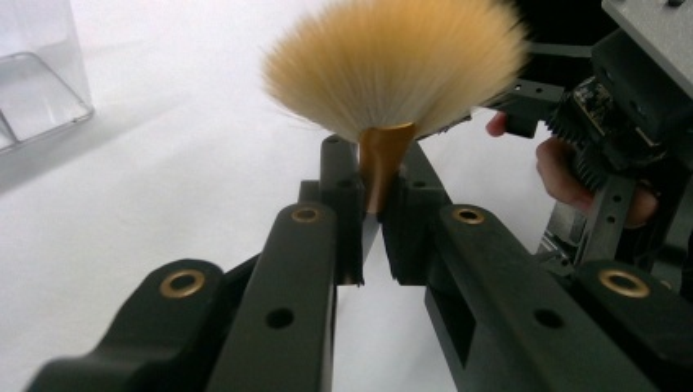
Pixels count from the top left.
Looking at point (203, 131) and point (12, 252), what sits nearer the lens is point (12, 252).
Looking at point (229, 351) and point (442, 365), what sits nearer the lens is point (229, 351).
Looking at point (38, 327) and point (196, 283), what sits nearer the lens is point (196, 283).
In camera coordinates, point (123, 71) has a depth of 23.7 cm.
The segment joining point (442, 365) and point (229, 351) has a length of 21.8 cm.
